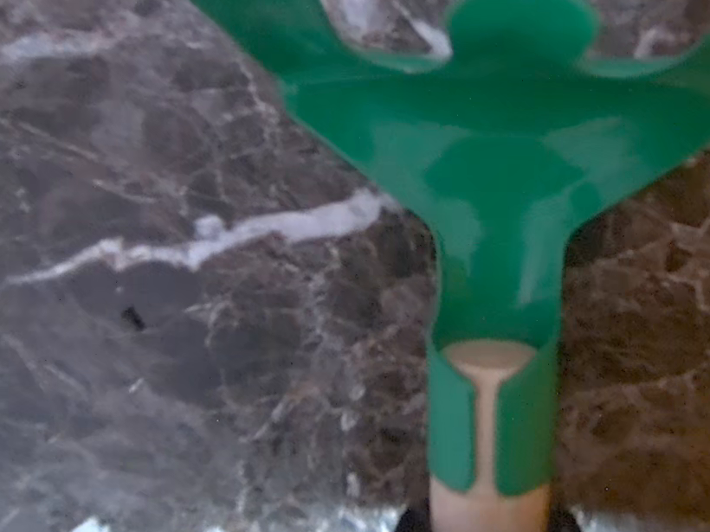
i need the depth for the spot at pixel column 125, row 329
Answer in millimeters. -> The spot at pixel column 125, row 329 sits about 109 mm away.
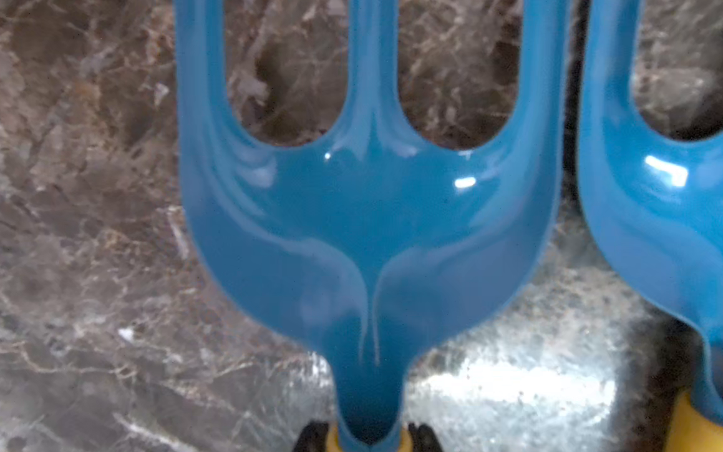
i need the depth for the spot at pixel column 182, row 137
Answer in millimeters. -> The spot at pixel column 182, row 137 sits about 96 mm away.
